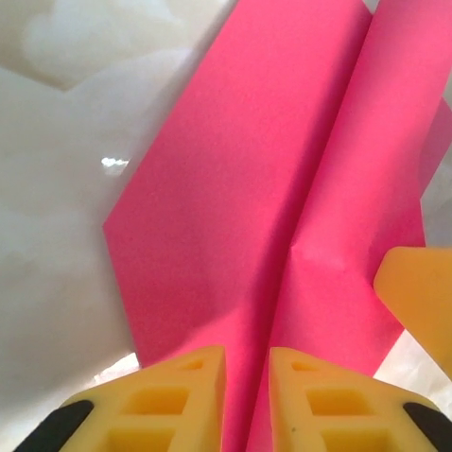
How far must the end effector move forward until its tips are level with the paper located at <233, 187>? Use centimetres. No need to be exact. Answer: 3
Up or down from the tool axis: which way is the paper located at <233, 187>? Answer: up
